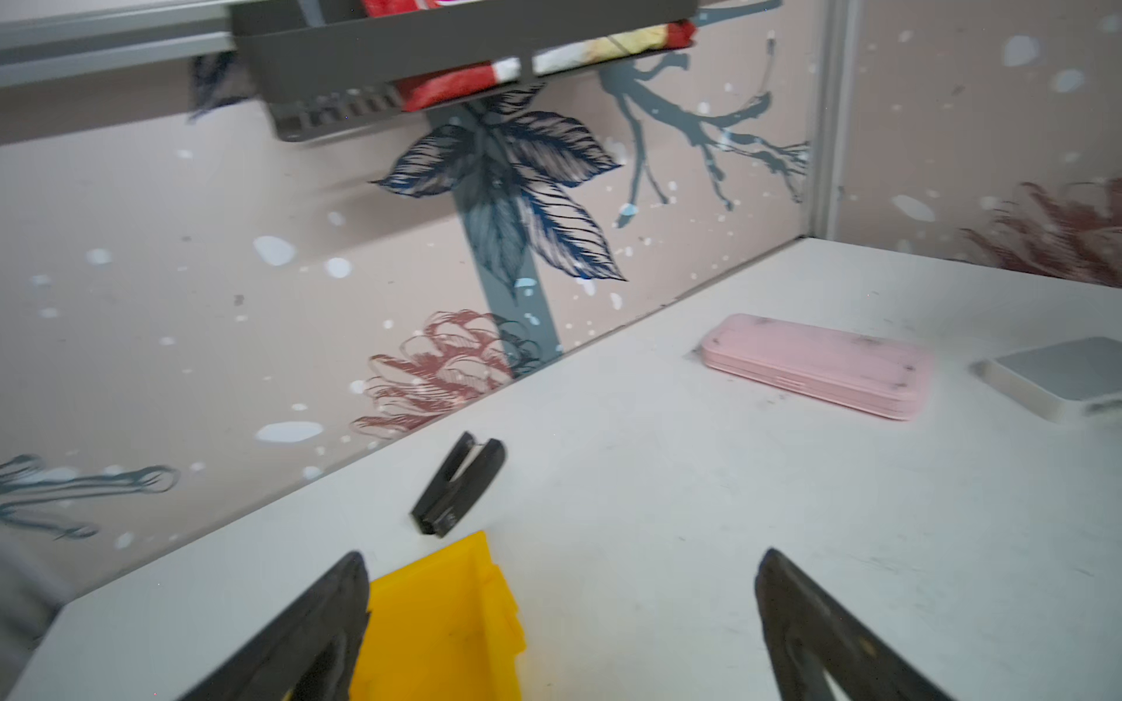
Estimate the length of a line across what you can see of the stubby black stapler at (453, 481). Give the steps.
Real size ≈ 4.8 cm
Opposite edges: (437, 471), (478, 498)
Size in the image = sqrt((478 - 437)^2 + (498 - 471)^2) = 49 px
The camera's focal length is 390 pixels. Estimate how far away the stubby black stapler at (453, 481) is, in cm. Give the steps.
Depth = focal length * real size / size in the image = 390 * 4.8 / 49 = 38.2 cm
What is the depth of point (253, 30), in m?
0.306
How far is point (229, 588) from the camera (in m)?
0.365
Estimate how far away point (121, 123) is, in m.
0.348
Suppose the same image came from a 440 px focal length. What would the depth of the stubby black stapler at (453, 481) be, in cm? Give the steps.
Depth = focal length * real size / size in the image = 440 * 4.8 / 49 = 43.1 cm
